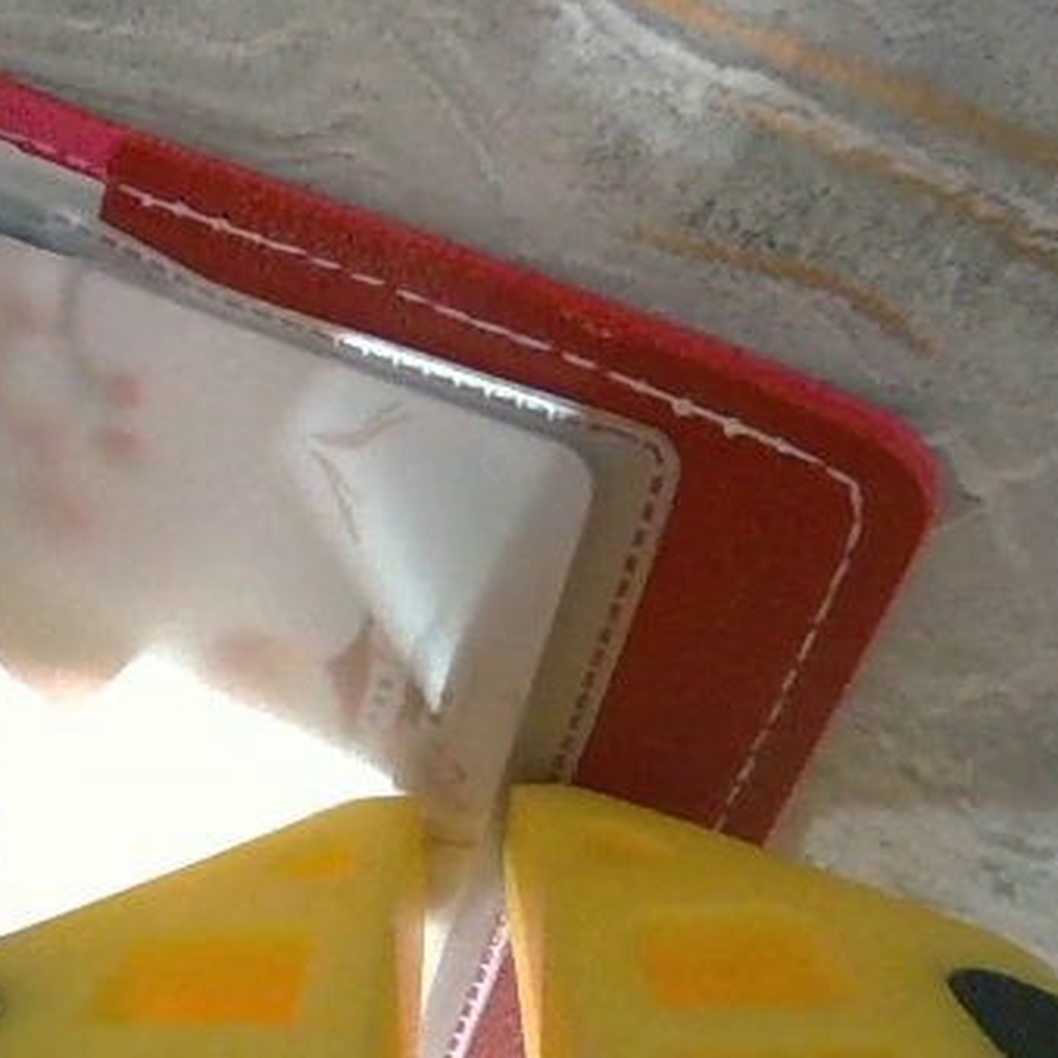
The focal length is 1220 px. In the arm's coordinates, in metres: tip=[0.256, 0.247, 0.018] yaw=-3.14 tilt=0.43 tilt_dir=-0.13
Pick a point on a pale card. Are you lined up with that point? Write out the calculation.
Pale card: at (241, 541)
Where the gripper would land: (473, 846)
Gap right in the picture ~ -0.017 m
Gap up in the picture ~ 0.023 m
Picture right, in the arm's axes = (cos(yaw), sin(yaw)) = (cos(-3.14), sin(-3.14)) = (-1.000, -0.002)
Picture up, in the arm's axes = (-sin(yaw), cos(yaw)) = (0.002, -1.000)
Move = gap right * picture right + gap up * picture up = -0.017 * (-1.000, -0.002) + 0.023 * (0.002, -1.000) = (0.017, -0.023) m
Goal = tip + move = (0.256, 0.247) + (0.017, -0.023) = (0.273, 0.224) m
Distance to move = sqrt(0.017**2 + (-0.023)**2) = 0.029 m
Lined up (within 0.02 m)? 0.029 >= 0.02, so no
